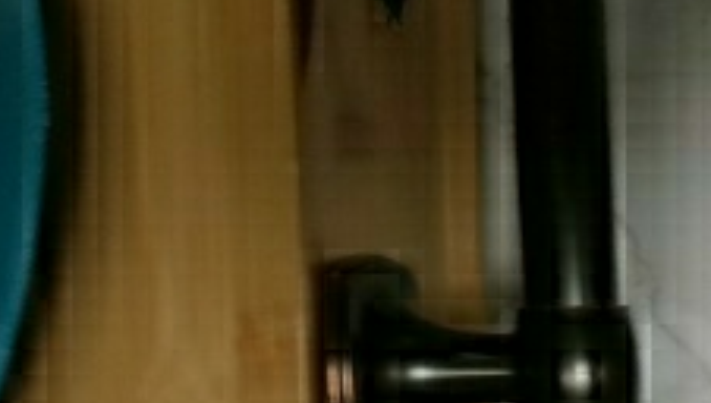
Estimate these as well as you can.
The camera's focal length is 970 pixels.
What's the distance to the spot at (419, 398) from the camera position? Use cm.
about 21.2 cm
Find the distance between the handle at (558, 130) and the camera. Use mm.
about 208 mm
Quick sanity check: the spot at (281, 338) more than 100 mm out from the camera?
yep
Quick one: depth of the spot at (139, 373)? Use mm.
about 198 mm
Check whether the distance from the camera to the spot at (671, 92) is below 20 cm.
nope
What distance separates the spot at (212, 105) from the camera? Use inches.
about 7.7 in
